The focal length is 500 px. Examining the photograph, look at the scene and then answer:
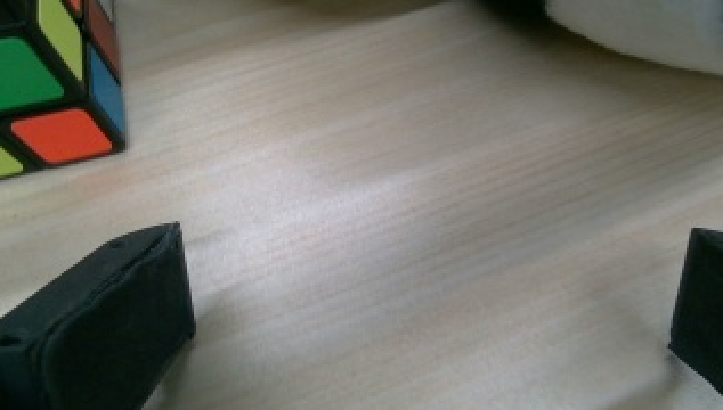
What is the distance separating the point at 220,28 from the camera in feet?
0.45

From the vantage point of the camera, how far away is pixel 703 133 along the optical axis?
0.12 m

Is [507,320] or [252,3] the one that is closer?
[507,320]

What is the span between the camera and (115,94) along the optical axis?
12.0 cm

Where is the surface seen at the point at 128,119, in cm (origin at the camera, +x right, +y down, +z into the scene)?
(-5.6, -2.1, 12.4)

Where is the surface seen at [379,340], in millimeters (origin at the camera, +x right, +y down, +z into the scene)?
(4, 27, 98)

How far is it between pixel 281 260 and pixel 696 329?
0.08m

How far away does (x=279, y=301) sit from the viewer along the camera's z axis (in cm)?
10.2

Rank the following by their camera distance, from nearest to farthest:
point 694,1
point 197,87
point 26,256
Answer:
1. point 694,1
2. point 26,256
3. point 197,87

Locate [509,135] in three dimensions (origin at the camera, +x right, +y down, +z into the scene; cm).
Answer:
(3.6, -1.7, 12.0)

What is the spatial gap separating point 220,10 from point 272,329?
0.09 m

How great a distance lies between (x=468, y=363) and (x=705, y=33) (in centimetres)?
7.7

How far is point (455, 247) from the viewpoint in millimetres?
106

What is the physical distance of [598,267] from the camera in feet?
0.34

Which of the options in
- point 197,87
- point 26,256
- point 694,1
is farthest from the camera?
point 197,87

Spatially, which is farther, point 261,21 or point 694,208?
point 261,21

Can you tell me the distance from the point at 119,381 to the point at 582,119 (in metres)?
0.11

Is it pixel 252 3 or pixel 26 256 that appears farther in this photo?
pixel 252 3

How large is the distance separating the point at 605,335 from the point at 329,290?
57 millimetres

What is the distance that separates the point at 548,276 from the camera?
0.338 ft

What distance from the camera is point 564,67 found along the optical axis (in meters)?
0.13

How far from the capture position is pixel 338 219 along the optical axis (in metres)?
0.11

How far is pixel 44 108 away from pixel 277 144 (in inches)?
1.85
